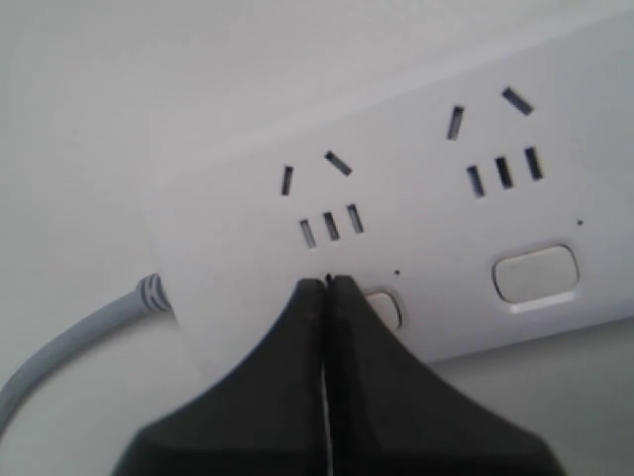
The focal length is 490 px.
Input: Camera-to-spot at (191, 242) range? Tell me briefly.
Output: Roughly 5.2 inches.
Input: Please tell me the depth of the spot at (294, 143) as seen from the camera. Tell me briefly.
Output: Looks like 4.8 inches.
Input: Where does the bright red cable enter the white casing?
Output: The cable is grey rather than bright red, and it enters the casing at its left end.
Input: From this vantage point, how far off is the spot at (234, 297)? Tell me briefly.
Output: Its depth is about 5.3 inches.
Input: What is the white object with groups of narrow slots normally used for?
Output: It is normally used to supply electrical power to several plugged-in devices.
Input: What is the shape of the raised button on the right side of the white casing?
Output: The button is a rectangle with rounded corners.
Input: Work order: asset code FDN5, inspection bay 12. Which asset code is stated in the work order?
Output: FDN5
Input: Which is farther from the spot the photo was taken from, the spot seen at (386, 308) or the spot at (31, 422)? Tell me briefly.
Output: The spot at (31, 422) is further away.
